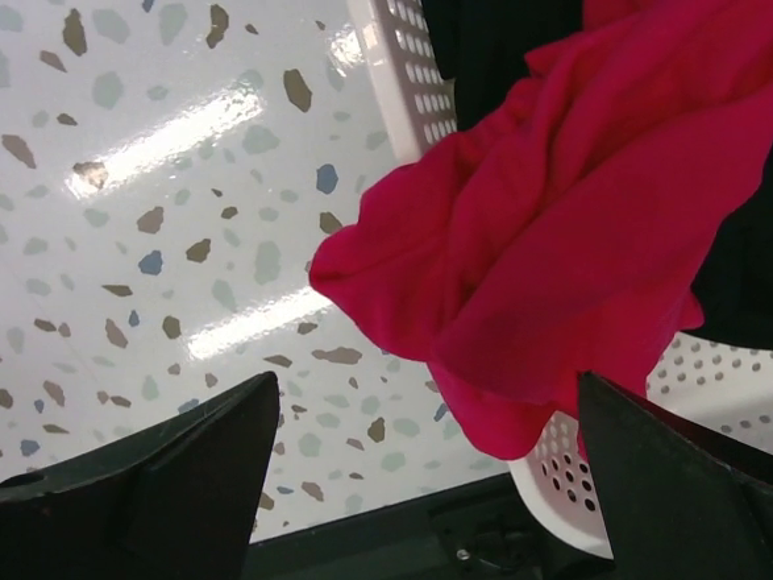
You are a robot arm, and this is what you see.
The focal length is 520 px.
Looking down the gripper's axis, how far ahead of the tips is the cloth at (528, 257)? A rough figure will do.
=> 3 centimetres
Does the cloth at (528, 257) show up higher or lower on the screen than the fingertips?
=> higher
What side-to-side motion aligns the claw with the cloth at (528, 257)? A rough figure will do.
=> 3 centimetres right
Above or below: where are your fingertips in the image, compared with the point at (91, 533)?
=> above
